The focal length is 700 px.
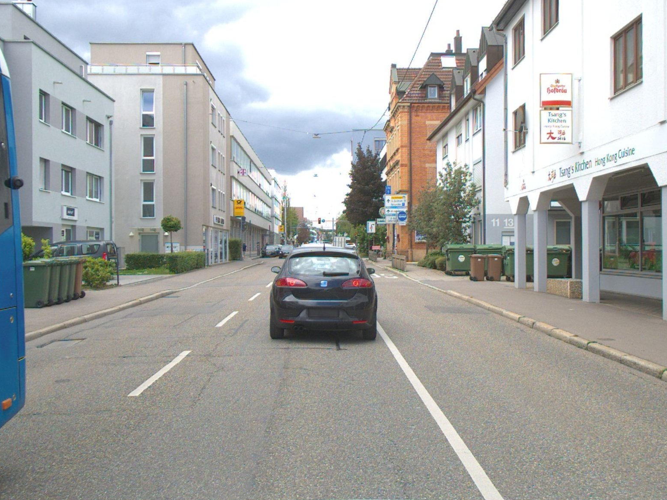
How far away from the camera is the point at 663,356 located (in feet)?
29.6

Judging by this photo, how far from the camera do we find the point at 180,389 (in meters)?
7.39

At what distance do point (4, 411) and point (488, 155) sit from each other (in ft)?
102

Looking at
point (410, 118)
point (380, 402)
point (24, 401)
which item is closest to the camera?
point (24, 401)

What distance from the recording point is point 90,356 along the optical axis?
10014 millimetres

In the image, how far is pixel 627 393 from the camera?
733 cm

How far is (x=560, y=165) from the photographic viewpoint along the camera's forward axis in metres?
19.1

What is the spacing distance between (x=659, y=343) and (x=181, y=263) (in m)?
28.0

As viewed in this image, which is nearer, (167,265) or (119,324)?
(119,324)

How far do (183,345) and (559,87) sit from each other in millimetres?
11444

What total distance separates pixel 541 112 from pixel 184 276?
1896 centimetres

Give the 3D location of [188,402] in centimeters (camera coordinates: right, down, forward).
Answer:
(-142, 142, 682)

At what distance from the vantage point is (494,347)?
34.5 ft

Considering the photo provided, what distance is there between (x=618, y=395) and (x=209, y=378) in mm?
4483

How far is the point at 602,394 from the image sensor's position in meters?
7.24

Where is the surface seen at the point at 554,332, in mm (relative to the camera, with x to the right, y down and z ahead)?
(3921, 1397, 12305)

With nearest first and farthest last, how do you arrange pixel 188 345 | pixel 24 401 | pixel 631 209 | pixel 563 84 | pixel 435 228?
1. pixel 24 401
2. pixel 188 345
3. pixel 563 84
4. pixel 631 209
5. pixel 435 228

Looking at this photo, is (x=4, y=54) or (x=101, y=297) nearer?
(x=4, y=54)

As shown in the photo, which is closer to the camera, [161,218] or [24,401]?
[24,401]

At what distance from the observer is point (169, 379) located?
8112 millimetres

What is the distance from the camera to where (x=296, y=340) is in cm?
1097

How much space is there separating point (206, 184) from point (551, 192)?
28657mm

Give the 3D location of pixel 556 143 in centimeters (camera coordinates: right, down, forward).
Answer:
(558, -253, 1729)
